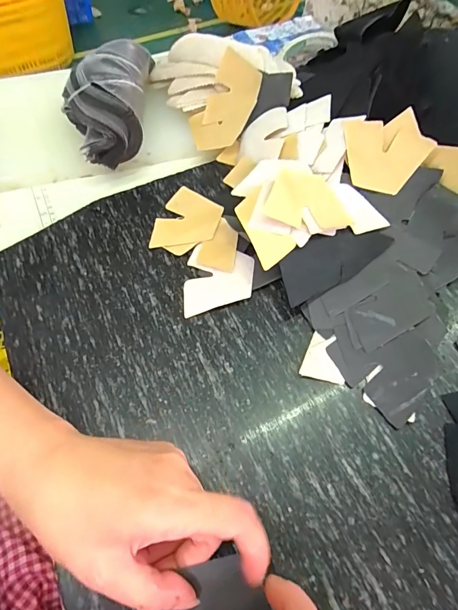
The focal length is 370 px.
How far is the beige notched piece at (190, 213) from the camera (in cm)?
35.2
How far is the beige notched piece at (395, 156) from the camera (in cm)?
33.9
